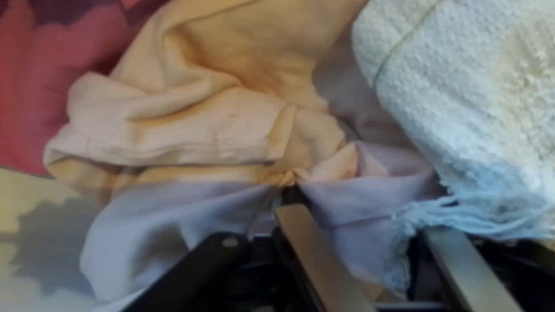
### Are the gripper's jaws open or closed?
Open, with a gap between them

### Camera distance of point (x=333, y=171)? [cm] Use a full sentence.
The camera sees point (x=333, y=171) at a depth of 14.0 centimetres.

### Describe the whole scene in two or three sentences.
A gripper with metallic fingers and black parts reaches up from the bottom of the view toward a pile of crumpled fabric. The fabric includes a smooth peach cloth that looks lavender lower down, and a textured white one with a fringe on the right. Something red is in the upper left corner, and a jagged shadow falls on the pale surface at the left.

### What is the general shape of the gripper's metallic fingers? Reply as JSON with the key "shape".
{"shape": "long flat bars"}

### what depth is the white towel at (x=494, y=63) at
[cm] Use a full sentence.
The camera is separated from the white towel at (x=494, y=63) by 11.1 centimetres.

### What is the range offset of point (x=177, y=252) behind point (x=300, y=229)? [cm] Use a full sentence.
Point (x=177, y=252) sits deeper in the scene than point (x=300, y=229), by 2.2 centimetres.

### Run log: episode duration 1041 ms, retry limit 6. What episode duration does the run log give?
The episode duration is 1041 ms.

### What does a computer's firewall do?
A firewall monitors network traffic and blocks connections that its rules don't allow.

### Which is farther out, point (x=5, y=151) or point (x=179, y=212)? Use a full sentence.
Ranking point (x=5, y=151) and point (x=179, y=212) by depth, the farther comes out as point (x=5, y=151).

